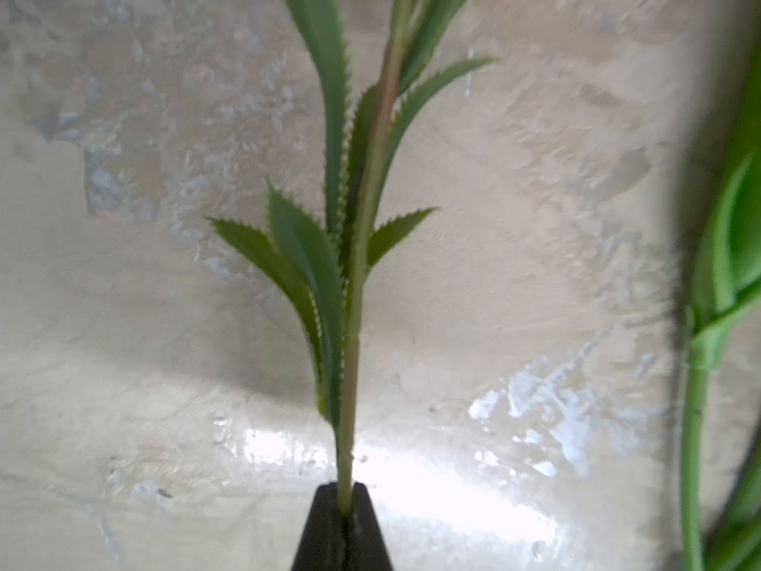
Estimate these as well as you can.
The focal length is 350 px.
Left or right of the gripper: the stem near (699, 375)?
Hmm, right.
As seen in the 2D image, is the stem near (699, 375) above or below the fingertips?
In the 2D image, the stem near (699, 375) is above the fingertips.
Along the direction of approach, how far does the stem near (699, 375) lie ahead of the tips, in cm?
Close to 2.7 cm.
